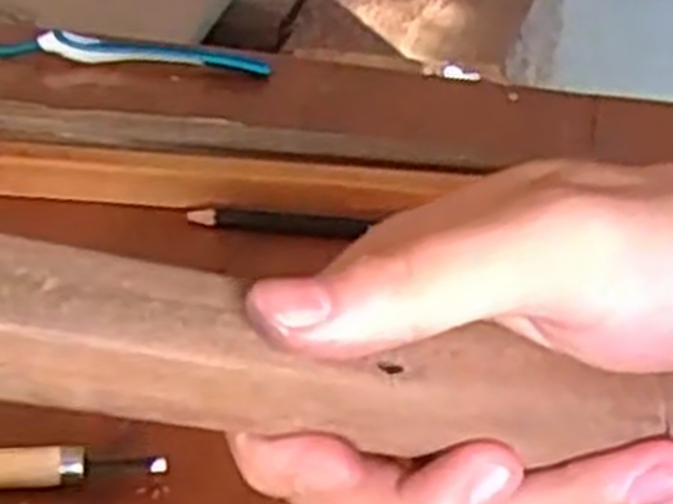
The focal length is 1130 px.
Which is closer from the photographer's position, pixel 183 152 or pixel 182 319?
pixel 182 319

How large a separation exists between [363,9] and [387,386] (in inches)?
49.95

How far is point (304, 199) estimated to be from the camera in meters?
0.454

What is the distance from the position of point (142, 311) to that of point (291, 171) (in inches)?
9.98

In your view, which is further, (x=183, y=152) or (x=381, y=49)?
(x=381, y=49)

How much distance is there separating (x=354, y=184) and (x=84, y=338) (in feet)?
0.853

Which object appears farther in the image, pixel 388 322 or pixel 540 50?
pixel 540 50

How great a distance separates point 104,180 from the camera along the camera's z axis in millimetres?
462

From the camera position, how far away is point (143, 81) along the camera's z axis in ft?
1.953

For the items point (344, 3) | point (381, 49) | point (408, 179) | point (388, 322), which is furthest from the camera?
point (344, 3)

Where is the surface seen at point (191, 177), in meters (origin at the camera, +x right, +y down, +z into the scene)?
(-0.060, -0.030, 0.457)

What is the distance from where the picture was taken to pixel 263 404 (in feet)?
0.718

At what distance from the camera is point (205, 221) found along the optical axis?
0.454 metres

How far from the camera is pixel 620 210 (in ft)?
0.716

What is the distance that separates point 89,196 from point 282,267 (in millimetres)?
89

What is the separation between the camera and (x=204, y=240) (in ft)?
1.488

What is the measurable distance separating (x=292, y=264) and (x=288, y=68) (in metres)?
0.170

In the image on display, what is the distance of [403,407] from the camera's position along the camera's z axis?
22.3 centimetres

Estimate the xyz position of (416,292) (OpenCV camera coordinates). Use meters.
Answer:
(0.015, 0.008, 0.212)

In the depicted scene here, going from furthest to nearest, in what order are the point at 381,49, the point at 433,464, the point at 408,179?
the point at 381,49 > the point at 408,179 > the point at 433,464

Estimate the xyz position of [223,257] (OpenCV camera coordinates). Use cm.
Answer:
(-4.6, 0.2, 45.3)

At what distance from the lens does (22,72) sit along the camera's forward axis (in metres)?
0.596

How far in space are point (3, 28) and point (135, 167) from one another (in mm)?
652
